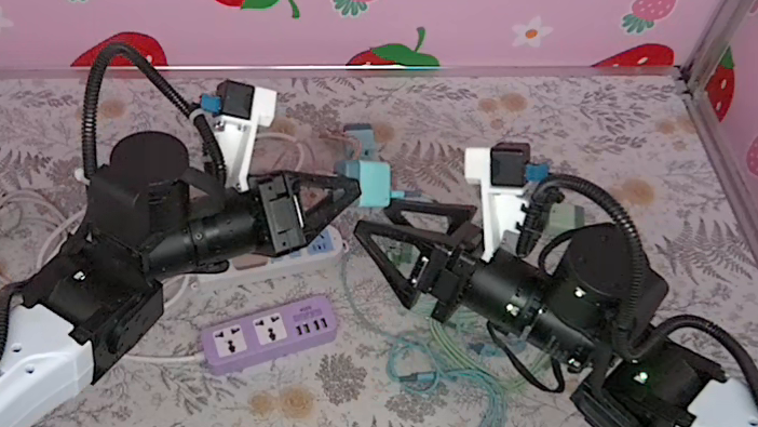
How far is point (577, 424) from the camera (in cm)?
88.8
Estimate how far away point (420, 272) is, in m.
0.632
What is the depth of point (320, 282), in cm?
101.2
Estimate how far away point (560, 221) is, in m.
1.032
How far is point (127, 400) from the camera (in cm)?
91.3
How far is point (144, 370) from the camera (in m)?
0.932
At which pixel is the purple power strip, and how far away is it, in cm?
(256, 339), 92.6 cm
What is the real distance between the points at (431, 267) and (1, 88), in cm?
84.6
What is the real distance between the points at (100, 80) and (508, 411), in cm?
62.3
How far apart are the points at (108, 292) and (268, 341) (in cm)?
39.8
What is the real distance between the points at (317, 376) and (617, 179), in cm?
52.2
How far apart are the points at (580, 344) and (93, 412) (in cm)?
55.7
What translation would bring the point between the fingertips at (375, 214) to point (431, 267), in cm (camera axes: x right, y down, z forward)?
3.5, 3.5, -7.7
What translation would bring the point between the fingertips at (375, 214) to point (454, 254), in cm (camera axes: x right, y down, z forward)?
5.0, 2.3, -8.8
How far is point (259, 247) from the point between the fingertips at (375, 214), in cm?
11.2
